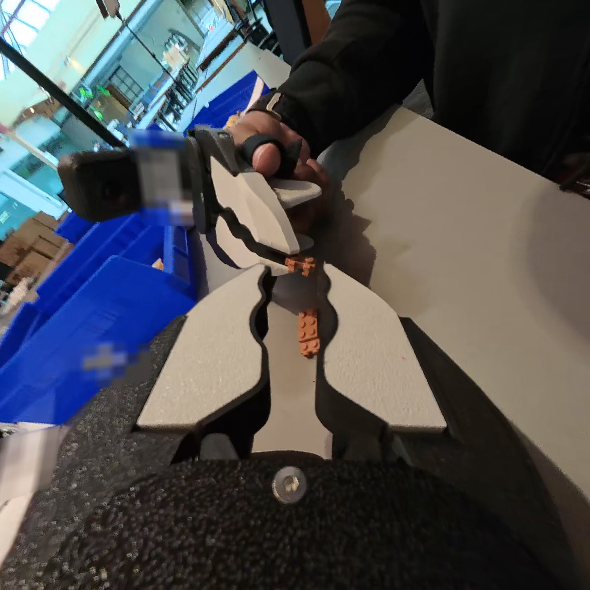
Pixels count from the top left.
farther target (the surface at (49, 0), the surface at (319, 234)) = The surface at (49, 0).
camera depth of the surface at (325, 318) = 10.2 centimetres.
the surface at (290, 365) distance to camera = 20.9 centimetres.
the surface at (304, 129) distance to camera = 27.6 centimetres.
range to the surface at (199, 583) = 3.9 centimetres.
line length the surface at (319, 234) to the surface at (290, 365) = 12.8 centimetres.
